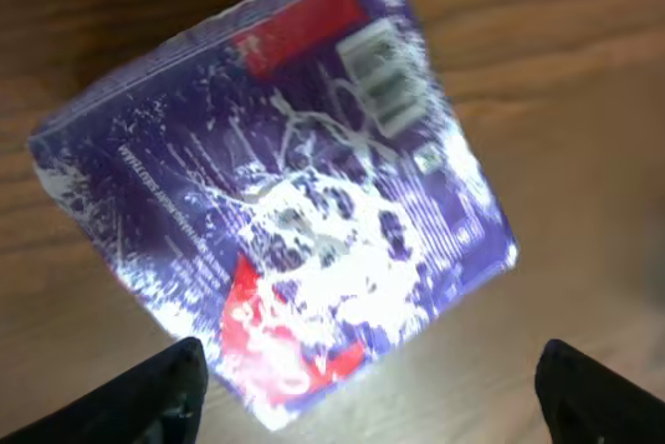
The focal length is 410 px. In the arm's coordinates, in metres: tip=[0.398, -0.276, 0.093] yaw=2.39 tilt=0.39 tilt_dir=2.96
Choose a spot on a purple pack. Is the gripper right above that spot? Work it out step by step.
Purple pack: at (259, 169)
Going straight down, the gripper lands at: (326, 297)
Offset right in the picture ≈ -0.018 m
Offset up in the picture ≈ 0.042 m
Picture right, in the arm's axes = (cos(yaw), sin(yaw)) = (cos(2.39), sin(2.39)) = (-0.731, 0.683)
Picture up, in the arm's axes = (-sin(yaw), cos(yaw)) = (-0.683, -0.731)
Move = offset right * picture right + offset up * picture up = -0.018 * (-0.731, 0.683) + 0.042 * (-0.683, -0.731) = (-0.016, -0.043) m
Target = tip + move = (0.398, -0.276) + (-0.016, -0.043) = (0.382, -0.319) m
Length of the move = sqrt((-0.016)^2 + (-0.043)^2) = 0.046 m
Lined up (within 0.02 m)? 0.046 >= 0.02, so no
